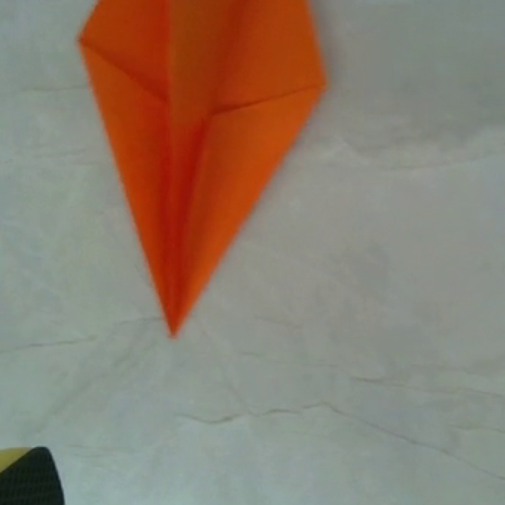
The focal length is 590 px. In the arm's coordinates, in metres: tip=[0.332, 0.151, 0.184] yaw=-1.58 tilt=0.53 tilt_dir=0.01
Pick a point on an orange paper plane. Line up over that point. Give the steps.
Orange paper plane: pixel (199, 39)
Where the gripper would land: (345, 359)
Error right in the picture ≈ -0.059 m
Error up in the picture ≈ 0.135 m
Picture right, in the arm's axes = (cos(yaw), sin(yaw)) = (cos(-1.58), sin(-1.58)) = (-0.009, -1.000)
Picture up, in the arm's axes = (-sin(yaw), cos(yaw)) = (1.000, -0.009)
Move = error right * picture right + error up * picture up = -0.059 * (-0.009, -1.000) + 0.135 * (1.000, -0.009) = (0.136, 0.058) m
Target = tip + move = (0.332, 0.151) + (0.136, 0.058) = (0.468, 0.209) m
Distance to move = sqrt(0.136^2 + 0.058^2) = 0.148 m
Lined up to begin with (within 0.02 m)? 0.148 >= 0.02, so no
